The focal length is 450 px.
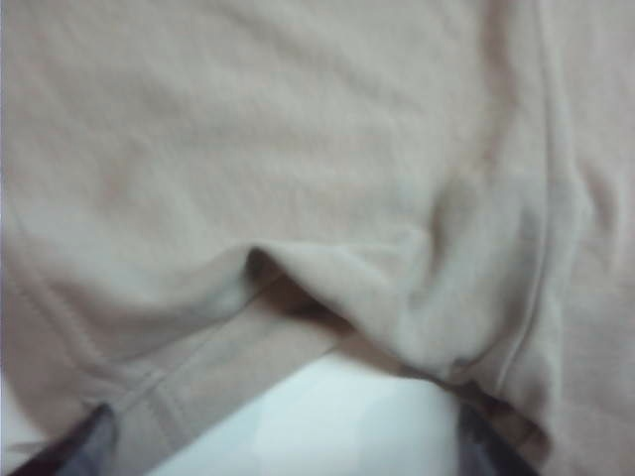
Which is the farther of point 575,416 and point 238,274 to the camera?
point 575,416

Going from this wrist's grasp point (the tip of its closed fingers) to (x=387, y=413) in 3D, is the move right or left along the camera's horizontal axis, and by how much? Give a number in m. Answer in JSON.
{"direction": "right", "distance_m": 0.028}

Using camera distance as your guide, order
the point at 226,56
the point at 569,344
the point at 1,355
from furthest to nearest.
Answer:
1. the point at 569,344
2. the point at 226,56
3. the point at 1,355

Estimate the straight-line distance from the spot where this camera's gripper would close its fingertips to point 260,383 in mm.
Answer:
34

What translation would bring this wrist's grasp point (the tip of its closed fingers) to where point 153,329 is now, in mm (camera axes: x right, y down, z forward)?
(-32, -16, 12)

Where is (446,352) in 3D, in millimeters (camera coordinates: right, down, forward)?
(37, 35, 140)

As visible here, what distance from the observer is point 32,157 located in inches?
4.72

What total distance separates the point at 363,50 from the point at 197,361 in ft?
0.38

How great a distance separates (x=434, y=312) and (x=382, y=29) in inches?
3.97

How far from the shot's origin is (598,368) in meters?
0.17

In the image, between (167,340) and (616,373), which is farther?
(616,373)

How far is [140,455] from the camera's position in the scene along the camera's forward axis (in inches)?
4.58

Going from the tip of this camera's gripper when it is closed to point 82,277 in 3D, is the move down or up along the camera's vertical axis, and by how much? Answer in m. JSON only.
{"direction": "up", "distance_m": 0.029}

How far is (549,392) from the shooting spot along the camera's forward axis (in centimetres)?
12.7

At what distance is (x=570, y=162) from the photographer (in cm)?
16.6

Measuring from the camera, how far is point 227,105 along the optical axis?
13.9 centimetres

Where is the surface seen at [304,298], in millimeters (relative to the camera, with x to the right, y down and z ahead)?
(-6, 17, 128)

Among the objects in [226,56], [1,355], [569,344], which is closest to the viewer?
[1,355]

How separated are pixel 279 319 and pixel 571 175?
117 millimetres

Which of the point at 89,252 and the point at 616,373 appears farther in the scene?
the point at 616,373

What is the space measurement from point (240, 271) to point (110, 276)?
1.28 inches

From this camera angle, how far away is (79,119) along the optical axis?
0.410 feet

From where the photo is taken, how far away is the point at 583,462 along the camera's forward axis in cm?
15.7

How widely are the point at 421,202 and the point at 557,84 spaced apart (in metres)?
0.08

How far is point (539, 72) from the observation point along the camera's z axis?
170mm

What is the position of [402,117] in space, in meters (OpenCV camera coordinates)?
(0.027, -0.042, 0.157)

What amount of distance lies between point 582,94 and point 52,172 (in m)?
0.19
